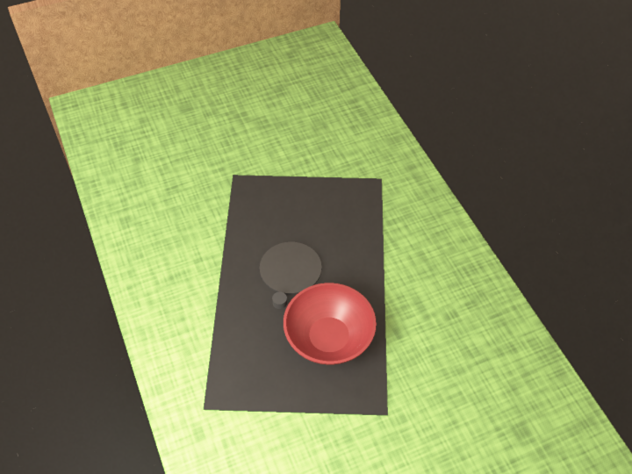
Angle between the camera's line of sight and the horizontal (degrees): 54
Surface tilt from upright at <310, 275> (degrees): 90
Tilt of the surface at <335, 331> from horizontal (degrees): 0
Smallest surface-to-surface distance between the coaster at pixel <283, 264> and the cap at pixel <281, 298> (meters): 0.006
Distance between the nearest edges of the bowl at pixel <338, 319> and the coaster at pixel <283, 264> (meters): 0.032
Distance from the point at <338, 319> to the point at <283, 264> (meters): 0.126
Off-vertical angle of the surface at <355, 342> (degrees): 50
